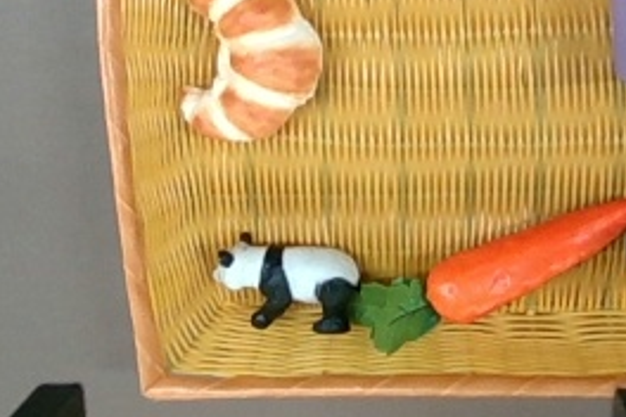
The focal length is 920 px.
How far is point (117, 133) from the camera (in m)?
0.535
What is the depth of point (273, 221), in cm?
59.8
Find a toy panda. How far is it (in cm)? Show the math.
Pixel: (316, 276)
Opposite edges: (217, 274), (353, 299)
Apparent span = sqrt((353 - 217)**2 + (299 - 274)**2) = 138 px
Physical span ~ 8.7 cm
Depth = focal length * physical span / apparent span = 920 * 8.7 / 138 = 58.0 cm
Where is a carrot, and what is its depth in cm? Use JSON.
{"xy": [480, 278], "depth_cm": 56.3}
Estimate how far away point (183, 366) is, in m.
0.571
